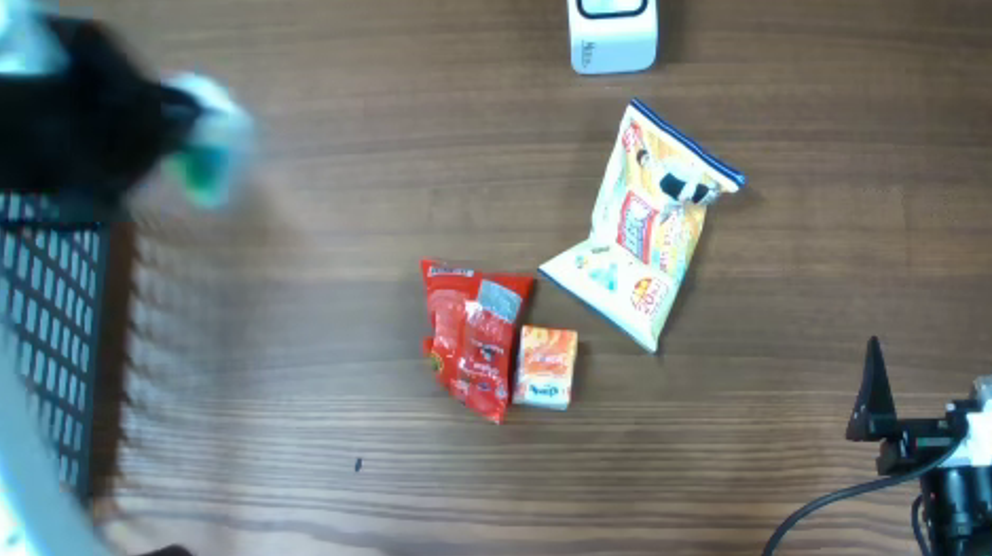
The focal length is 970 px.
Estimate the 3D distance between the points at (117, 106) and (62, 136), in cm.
3.2
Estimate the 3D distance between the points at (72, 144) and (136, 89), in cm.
4.2
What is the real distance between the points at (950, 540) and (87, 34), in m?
0.616
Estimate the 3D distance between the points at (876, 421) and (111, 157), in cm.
51.8
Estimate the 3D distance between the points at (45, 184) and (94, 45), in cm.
7.5
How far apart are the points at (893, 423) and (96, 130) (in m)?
0.538
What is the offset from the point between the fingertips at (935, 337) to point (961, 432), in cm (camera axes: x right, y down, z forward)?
-0.6, 6.7, -6.2
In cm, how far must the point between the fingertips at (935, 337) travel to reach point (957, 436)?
9.4
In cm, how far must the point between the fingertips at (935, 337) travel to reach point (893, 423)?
9.9
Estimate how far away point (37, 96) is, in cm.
47.2
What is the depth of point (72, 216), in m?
0.529
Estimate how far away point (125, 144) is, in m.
0.504
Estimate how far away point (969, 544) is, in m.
0.630
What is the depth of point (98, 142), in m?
0.502
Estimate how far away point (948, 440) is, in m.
0.679
